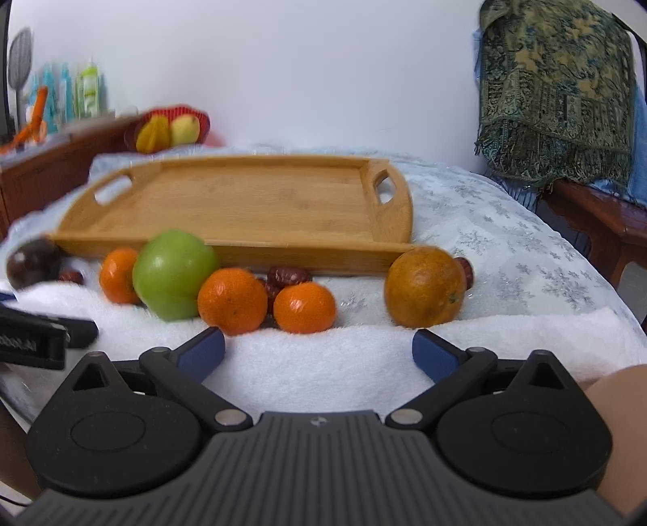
[INFO] greater camera distance (pixel (x=202, y=345), pixel (x=256, y=95)): pixel (x=256, y=95)
[INFO] more distant: pixel (x=354, y=146) or pixel (x=119, y=281): pixel (x=354, y=146)
[INFO] pixel (x=202, y=345)–pixel (x=256, y=95) distance (cm): 76.3
